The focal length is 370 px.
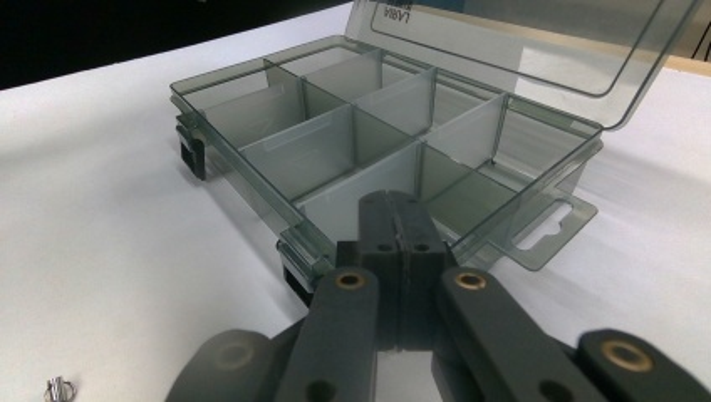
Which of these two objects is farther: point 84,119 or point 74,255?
point 84,119

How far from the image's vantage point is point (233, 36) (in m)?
0.43

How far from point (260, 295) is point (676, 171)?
0.727 feet

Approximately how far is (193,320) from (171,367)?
0.73 inches

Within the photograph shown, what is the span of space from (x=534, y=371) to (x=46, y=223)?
0.788ft

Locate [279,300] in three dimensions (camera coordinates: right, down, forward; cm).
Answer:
(-3.1, 4.1, 14.8)

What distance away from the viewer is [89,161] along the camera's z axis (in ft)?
0.78

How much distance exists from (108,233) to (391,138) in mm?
151

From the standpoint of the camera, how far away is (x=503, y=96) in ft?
0.60

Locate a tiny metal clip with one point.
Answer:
[59, 387]

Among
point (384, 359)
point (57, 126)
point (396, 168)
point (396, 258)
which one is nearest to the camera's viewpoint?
point (396, 258)

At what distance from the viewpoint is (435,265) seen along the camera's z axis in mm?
75

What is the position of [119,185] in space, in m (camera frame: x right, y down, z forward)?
(-0.141, -0.009, 0.217)

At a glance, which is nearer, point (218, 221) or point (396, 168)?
point (396, 168)

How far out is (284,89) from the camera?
8.42 inches

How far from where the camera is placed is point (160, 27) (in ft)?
2.07

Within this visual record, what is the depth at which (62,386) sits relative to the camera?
4.88 inches

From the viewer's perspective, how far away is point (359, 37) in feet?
0.84
